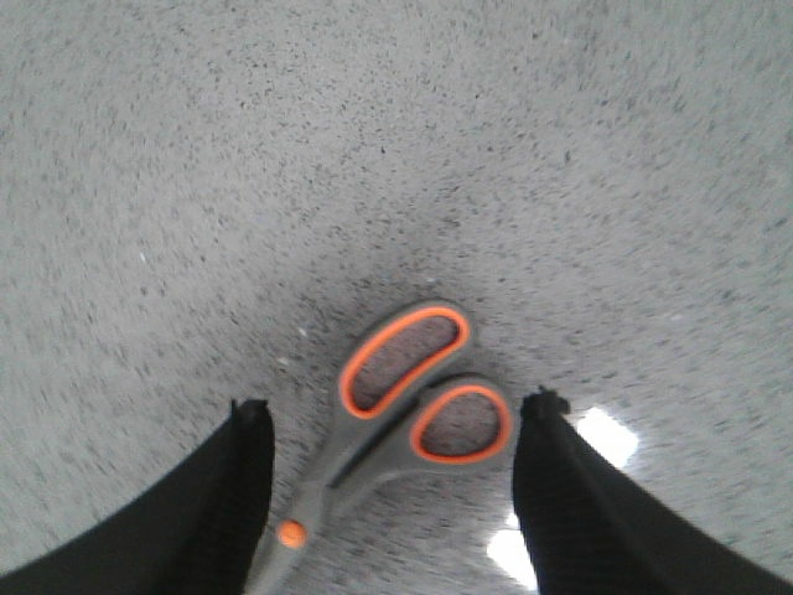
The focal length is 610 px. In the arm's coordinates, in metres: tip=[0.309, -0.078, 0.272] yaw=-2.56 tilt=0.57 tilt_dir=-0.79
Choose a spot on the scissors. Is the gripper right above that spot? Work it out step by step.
Scissors: pixel (404, 404)
Going straight down, the gripper lands at: (428, 420)
Offset right in the picture: about -0.011 m
Offset up in the picture: about 0.006 m
Picture right, in the arm's axes = (cos(yaw), sin(yaw)) = (cos(-2.56), sin(-2.56)) = (-0.836, -0.549)
Picture up, in the arm's axes = (-sin(yaw), cos(yaw)) = (0.549, -0.836)
Move = offset right * picture right + offset up * picture up = -0.011 * (-0.836, -0.549) + 0.006 * (0.549, -0.836) = (0.012, 0.001) m
New position = tip + move = (0.309, -0.078) + (0.012, 0.001) = (0.321, -0.077) m
Distance to move = sqrt(0.012^2 + 0.001^2) = 0.012 m
Lined up (within 0.02 m)? 0.012 < 0.02, so yes
